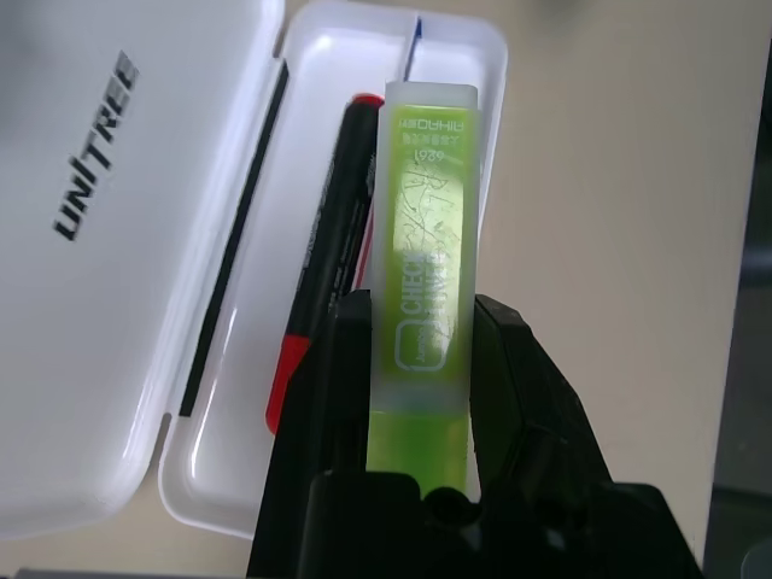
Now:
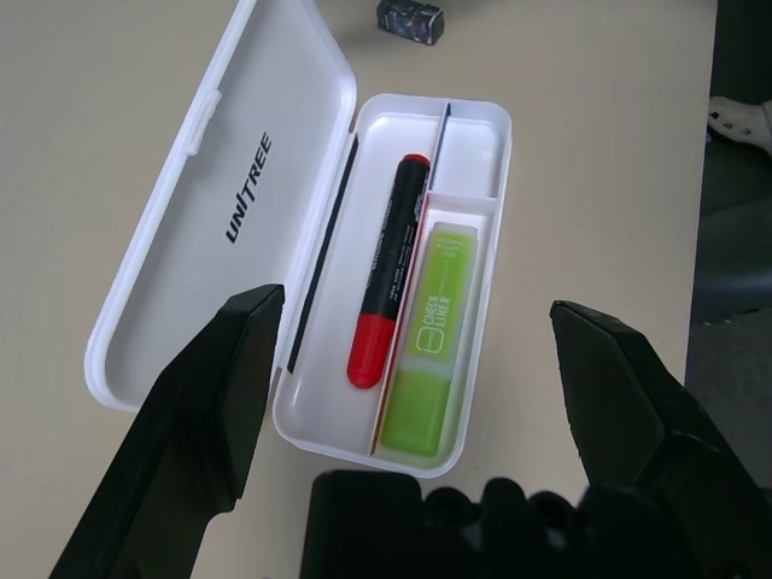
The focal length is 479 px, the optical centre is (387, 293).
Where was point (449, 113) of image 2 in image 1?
[419, 34]
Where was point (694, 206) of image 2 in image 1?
[750, 184]
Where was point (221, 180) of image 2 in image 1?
[33, 133]
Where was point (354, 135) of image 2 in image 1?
[281, 62]
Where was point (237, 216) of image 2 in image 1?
[75, 196]
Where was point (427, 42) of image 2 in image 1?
out of view
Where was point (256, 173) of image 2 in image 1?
[110, 121]
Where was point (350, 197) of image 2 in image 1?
[276, 154]
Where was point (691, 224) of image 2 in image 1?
[746, 210]
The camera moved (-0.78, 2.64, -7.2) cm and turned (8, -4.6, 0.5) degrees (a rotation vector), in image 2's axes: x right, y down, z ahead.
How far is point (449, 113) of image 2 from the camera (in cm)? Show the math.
Match in image 1: (419, 34)
Lens distortion: small
Corrected for the turn = (419, 34) rotated by (-8, 4.6, -0.5) degrees = (453, 113)
Parallax in x = 453 − 449 = 4 px, too small to triangulate
Estimated depth ≈ 27.5 cm
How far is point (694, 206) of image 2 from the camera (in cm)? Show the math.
Match in image 1: (750, 184)
Lens distortion: small
Corrected for the turn = (750, 184) rotated by (-8, 4.6, -0.5) degrees = (804, 244)
Parallax in x = 804 − 694 = 110 px
Pixels from centre = 804 − 387 = 417 px
Depth = (focal length × move right − pixels from centre × move ahead) ÷ parallax = (479 × (-0.78) − 417 × (-7.2)) ÷ 110 = (-373.62 − (-3002.4)) ÷ 110 = 2628.78 ÷ 110 = 23.9 cm
